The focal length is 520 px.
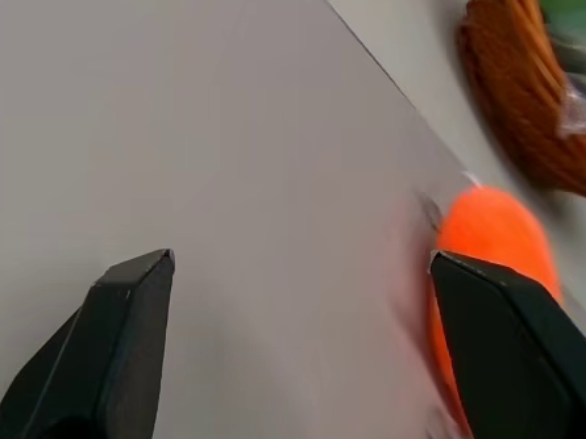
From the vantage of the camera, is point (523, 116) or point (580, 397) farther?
point (523, 116)

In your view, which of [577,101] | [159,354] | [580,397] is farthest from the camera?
[577,101]

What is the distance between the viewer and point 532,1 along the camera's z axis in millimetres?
387

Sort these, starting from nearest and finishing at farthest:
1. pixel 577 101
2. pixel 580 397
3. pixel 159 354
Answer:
pixel 580 397
pixel 159 354
pixel 577 101

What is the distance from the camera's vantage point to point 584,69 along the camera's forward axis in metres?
0.381

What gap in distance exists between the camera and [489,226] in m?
0.232

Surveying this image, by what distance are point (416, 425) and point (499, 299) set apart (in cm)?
11.7

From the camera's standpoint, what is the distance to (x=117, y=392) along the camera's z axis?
0.209ft

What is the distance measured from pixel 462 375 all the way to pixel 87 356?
62 mm

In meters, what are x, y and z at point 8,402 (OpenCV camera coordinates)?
(-0.035, 0.023, 0.060)

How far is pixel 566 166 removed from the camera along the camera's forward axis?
0.414m

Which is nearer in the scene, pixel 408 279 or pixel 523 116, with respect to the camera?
pixel 408 279

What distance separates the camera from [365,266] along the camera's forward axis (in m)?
0.196

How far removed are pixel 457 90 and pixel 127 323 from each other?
365 mm

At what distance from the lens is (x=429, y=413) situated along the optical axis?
0.618 ft

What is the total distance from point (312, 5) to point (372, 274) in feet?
0.479

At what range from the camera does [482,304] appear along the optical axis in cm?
8.4

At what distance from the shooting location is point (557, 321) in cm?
7.2

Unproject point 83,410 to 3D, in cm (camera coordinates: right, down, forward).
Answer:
(-2.4, 2.2, 5.8)

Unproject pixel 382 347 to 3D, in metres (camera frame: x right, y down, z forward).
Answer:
(0.031, 0.045, 0.182)

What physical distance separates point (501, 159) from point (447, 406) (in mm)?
247

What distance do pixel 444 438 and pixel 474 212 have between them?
0.097 m

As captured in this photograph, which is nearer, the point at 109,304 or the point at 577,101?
the point at 109,304
